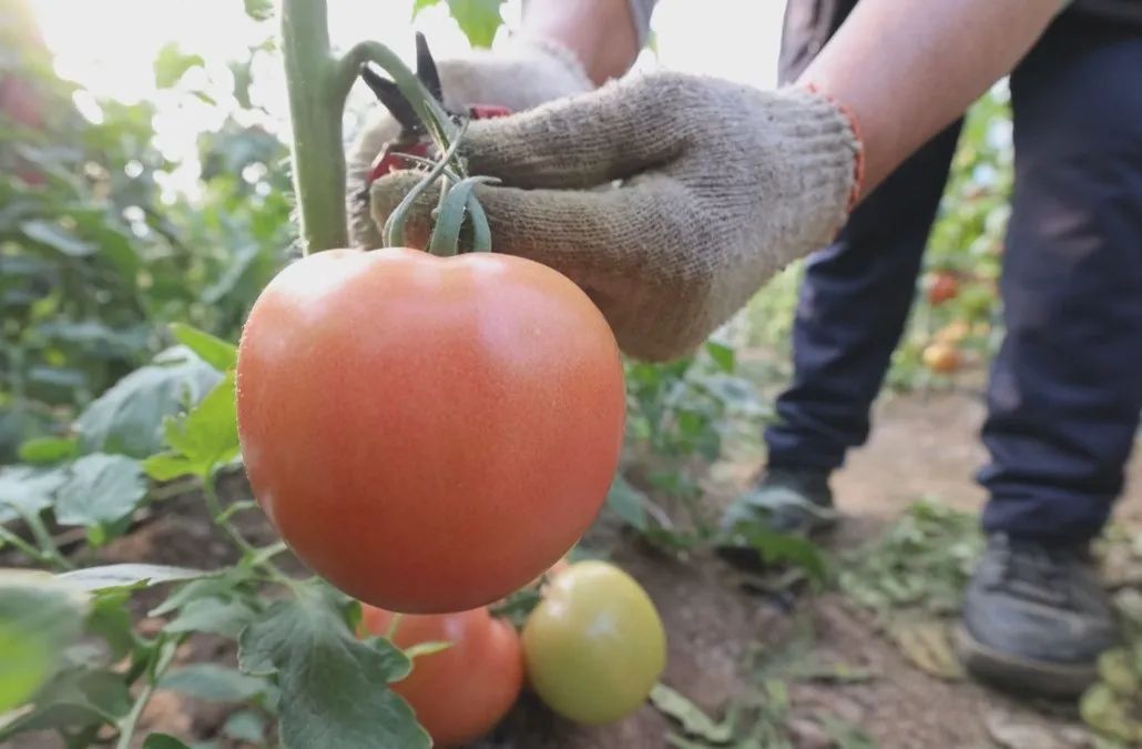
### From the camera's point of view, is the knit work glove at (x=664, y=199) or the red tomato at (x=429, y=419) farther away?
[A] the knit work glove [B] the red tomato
A

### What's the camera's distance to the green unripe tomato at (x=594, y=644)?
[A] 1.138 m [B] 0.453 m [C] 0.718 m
B

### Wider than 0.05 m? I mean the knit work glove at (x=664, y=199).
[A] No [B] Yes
B

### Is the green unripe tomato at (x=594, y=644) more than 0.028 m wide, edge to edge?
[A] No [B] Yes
B

